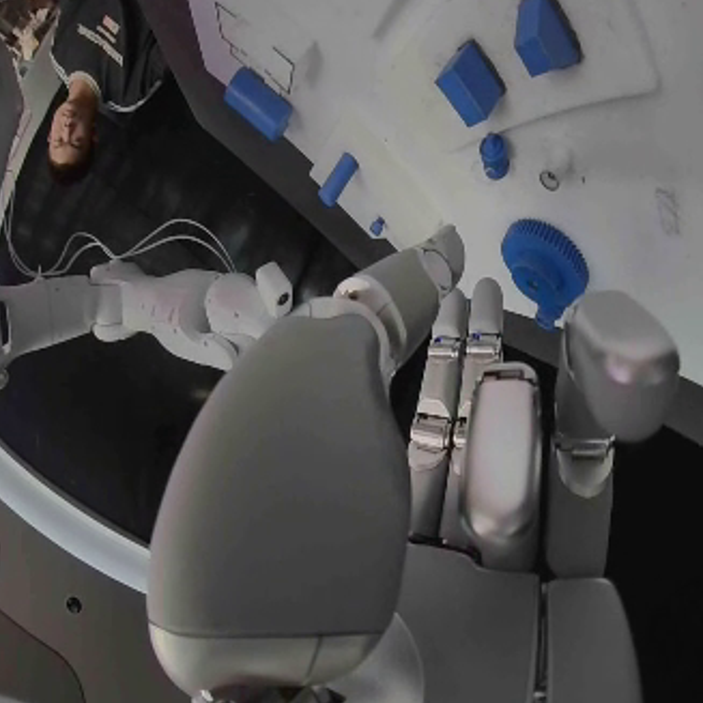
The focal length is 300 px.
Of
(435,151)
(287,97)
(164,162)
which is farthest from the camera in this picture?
(164,162)

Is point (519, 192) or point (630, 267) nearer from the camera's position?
point (630, 267)

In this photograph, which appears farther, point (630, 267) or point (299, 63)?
point (299, 63)

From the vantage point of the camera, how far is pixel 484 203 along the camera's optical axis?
16.7cm

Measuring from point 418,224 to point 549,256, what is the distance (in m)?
0.127

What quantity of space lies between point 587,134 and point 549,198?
1.75 inches

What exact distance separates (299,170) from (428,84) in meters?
0.291

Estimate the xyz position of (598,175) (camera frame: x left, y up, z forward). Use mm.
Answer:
(-101, 62, 86)

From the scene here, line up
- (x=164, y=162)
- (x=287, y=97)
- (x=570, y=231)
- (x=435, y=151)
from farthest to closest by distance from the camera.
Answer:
1. (x=164, y=162)
2. (x=287, y=97)
3. (x=435, y=151)
4. (x=570, y=231)

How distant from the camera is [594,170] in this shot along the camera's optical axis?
86 mm

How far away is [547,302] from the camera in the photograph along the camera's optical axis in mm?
156

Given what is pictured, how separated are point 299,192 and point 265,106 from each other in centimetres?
24.1

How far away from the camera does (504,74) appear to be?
8.1 centimetres

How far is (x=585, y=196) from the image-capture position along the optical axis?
3.93 inches

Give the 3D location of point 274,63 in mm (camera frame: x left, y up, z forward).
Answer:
(53, 150, 154)

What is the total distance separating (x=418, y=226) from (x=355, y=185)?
0.066 metres

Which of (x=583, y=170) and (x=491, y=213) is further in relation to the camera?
(x=491, y=213)

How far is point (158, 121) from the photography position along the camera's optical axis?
859mm

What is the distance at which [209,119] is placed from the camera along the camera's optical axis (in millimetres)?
428

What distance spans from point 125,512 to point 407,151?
1.704 metres

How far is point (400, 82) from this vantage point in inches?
4.83

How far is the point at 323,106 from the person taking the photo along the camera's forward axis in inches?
7.81

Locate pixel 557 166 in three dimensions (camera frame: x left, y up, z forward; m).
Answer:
(-0.083, 0.064, 0.093)
